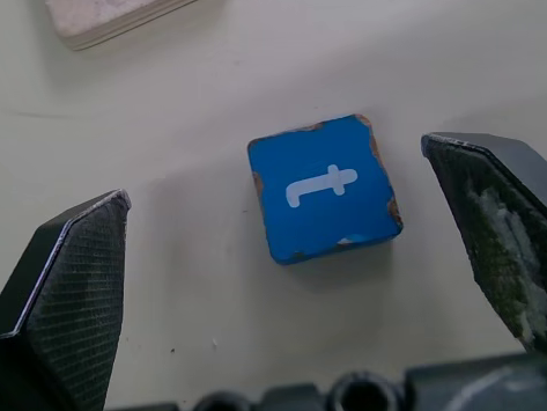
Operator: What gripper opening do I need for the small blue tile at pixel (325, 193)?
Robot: approximately 0.029 m
